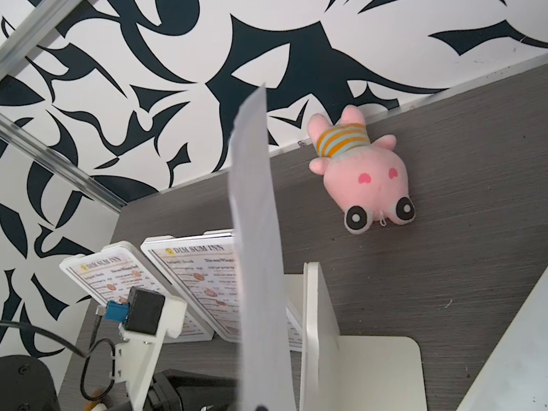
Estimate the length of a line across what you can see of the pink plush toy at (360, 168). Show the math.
Actual size ≈ 10.4 cm
Endpoints: (324, 178), (400, 158)
Apparent size = sqrt((400 - 324)^2 + (178 - 158)^2) = 79 px
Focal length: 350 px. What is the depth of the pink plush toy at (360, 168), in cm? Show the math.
Distance from the camera = focal length * actual size / apparent size = 350 * 10.4 / 79 = 46.1 cm
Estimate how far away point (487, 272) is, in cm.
40.0
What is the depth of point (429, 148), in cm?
52.1
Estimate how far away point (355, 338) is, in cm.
44.8
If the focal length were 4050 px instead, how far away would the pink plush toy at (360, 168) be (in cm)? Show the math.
Distance from the camera = focal length * actual size / apparent size = 4050 * 10.4 / 79 = 533.2 cm
